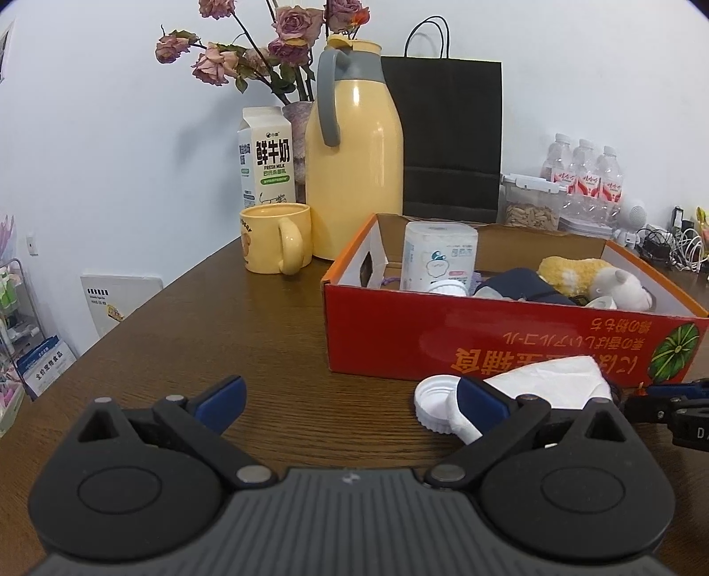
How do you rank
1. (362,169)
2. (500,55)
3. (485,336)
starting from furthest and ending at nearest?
1. (500,55)
2. (362,169)
3. (485,336)

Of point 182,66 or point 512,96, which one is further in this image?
point 182,66

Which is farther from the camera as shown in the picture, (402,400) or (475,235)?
(475,235)

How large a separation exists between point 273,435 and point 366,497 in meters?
0.149

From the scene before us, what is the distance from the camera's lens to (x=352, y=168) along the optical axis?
39.8 cm

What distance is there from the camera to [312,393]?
219 millimetres

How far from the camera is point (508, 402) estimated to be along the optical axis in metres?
0.098

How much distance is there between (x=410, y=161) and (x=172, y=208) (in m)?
0.597

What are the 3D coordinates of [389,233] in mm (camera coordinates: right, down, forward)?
(47, -78, 409)

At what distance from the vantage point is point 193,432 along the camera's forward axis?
2.85 inches

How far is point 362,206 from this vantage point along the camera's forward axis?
0.419m

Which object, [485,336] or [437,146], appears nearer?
[485,336]

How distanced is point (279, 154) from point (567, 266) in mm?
444

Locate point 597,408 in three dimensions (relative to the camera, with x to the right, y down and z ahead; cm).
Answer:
(7.5, 3.4, 7.6)

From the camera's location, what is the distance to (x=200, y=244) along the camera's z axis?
2.516 feet

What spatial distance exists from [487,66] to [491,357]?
485 mm

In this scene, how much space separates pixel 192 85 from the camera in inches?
23.42

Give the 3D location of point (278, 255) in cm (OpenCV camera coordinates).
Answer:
(-9.1, -5.1, 40.4)

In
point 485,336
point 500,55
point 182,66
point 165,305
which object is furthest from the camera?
point 182,66

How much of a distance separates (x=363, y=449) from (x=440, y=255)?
17.3cm

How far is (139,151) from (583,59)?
3.587ft

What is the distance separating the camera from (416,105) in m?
0.480

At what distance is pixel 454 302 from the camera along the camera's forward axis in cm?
19.1
